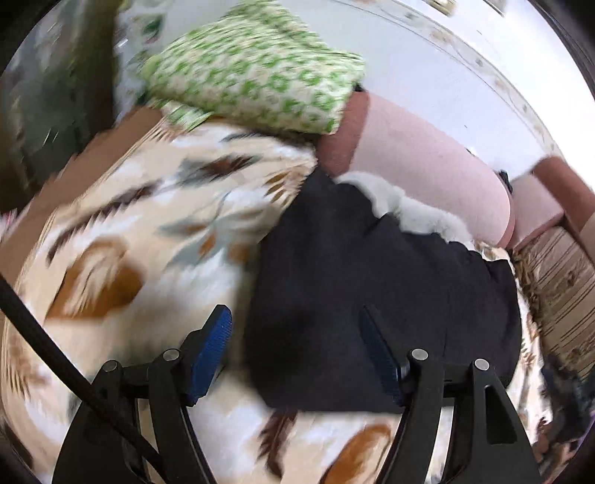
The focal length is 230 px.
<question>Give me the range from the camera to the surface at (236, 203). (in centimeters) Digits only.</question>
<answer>33.9</answer>
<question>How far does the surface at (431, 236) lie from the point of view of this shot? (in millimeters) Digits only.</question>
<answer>276</answer>
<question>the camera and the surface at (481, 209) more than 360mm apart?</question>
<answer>yes</answer>
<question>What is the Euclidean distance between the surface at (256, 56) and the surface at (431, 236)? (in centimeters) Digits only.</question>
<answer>46.6</answer>
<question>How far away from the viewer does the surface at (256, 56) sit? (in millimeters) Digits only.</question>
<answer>340</answer>
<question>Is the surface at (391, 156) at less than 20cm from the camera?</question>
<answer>no</answer>
